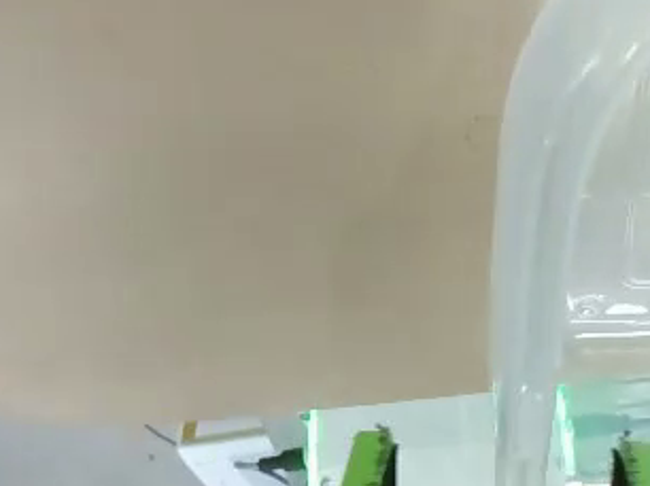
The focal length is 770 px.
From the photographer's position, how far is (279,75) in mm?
186

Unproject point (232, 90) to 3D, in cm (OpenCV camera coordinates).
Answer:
(-2.4, -3.8, 18.9)

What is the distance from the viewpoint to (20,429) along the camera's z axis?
75.54 inches

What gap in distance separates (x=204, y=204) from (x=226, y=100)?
3.5 cm

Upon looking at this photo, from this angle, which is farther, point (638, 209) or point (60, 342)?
point (60, 342)

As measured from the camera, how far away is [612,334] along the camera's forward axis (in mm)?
238

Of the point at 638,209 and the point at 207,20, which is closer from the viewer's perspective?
the point at 207,20

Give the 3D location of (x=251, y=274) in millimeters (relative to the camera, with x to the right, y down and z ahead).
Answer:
(-22, 9, 232)

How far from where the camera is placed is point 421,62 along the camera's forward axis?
181mm

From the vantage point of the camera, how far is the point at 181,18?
6.96 inches

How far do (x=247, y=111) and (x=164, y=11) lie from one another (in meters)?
0.034

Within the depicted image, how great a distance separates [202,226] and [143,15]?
66 millimetres

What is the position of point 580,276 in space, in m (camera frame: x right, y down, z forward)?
(0.078, 0.010, 0.225)

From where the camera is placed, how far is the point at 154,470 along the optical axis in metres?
2.011

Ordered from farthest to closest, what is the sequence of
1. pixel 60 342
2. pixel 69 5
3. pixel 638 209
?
pixel 60 342, pixel 638 209, pixel 69 5

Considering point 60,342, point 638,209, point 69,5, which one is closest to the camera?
point 69,5

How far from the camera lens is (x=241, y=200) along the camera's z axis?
213mm

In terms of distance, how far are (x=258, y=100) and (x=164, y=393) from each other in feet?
0.423

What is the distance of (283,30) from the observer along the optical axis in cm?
17.8

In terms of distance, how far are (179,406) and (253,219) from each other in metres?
0.097

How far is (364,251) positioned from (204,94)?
6.6 centimetres

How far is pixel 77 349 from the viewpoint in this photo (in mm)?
261

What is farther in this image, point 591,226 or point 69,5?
point 591,226
